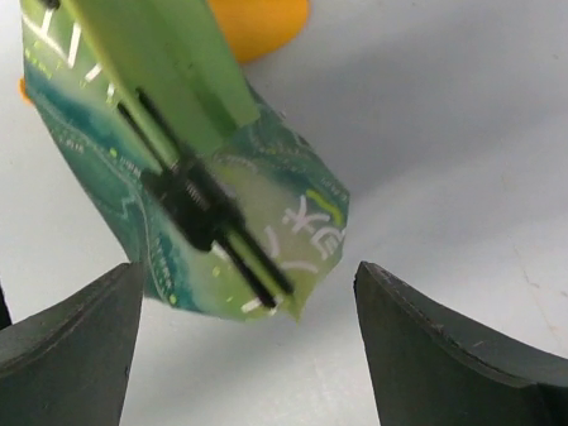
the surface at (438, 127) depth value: 371 millimetres
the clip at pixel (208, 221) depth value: 182 millimetres
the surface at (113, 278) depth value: 125 millimetres
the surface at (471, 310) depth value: 365 millimetres
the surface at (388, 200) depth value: 373 millimetres
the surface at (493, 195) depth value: 366 millimetres
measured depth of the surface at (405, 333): 104 millimetres
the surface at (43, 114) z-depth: 257 millimetres
